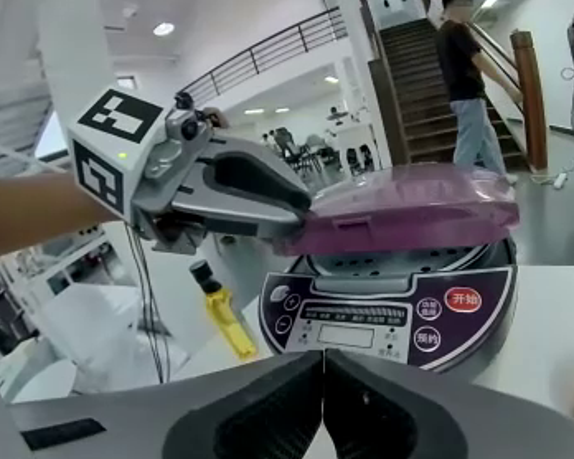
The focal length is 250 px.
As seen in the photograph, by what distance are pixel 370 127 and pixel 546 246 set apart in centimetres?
188.8

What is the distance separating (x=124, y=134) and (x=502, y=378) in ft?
1.527

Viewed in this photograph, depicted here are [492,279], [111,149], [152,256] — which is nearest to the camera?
[492,279]

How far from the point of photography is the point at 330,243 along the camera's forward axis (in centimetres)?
18.7

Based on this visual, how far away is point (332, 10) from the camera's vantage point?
4.691 m

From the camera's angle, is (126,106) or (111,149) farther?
(126,106)

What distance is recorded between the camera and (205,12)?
5.641 m

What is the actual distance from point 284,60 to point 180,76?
3442 mm

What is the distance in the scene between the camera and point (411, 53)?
138.42 inches

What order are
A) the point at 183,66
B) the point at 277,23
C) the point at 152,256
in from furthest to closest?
1. the point at 183,66
2. the point at 277,23
3. the point at 152,256

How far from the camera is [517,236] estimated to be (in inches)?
46.02

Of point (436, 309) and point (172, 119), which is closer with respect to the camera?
point (436, 309)

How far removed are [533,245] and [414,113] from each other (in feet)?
7.873

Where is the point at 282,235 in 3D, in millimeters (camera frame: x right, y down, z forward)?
(-3, 5, 199)

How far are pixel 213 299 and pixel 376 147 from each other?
2.394m

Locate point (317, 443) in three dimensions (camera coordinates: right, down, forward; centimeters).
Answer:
(2.9, 26.9, 25.4)

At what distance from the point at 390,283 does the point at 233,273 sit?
2.138 m

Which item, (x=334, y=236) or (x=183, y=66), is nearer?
(x=334, y=236)

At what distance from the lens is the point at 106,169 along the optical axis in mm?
160

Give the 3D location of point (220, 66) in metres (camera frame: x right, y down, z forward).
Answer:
(-1.967, -4.486, 6.223)

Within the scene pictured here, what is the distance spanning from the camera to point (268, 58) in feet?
19.086

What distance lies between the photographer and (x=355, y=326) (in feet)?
0.504

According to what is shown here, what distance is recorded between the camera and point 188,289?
1235mm
